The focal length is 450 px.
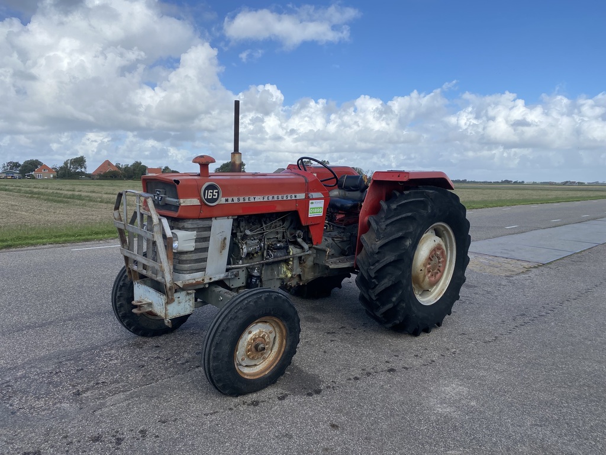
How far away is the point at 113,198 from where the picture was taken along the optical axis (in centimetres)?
2552

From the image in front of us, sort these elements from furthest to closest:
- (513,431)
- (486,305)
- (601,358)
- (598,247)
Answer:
(598,247), (486,305), (601,358), (513,431)

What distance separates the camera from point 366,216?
166 inches

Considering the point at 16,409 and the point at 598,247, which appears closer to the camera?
the point at 16,409

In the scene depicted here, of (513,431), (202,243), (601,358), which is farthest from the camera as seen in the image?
(601,358)

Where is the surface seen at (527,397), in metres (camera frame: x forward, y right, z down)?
(3.06, 1.54, 1.16)

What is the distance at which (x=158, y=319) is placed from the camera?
3854 mm

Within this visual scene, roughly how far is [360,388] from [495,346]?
1.57 meters

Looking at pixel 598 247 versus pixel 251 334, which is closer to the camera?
pixel 251 334

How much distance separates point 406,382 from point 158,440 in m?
1.72

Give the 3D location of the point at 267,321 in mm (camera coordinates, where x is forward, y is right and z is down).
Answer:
(3102, -244, 651)

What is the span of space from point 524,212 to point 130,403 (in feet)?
58.2

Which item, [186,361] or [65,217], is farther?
[65,217]

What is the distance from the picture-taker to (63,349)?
11.8 ft

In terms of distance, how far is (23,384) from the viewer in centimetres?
305

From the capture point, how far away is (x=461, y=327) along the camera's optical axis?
14.5 ft

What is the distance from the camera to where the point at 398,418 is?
2756mm

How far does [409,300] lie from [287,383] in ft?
4.43

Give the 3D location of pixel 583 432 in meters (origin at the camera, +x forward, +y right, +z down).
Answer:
(2.67, 1.67, 1.22)

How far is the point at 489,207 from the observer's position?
20000mm

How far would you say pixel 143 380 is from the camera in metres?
3.13

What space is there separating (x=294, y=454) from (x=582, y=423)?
71.2 inches

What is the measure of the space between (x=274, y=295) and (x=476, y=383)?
162cm
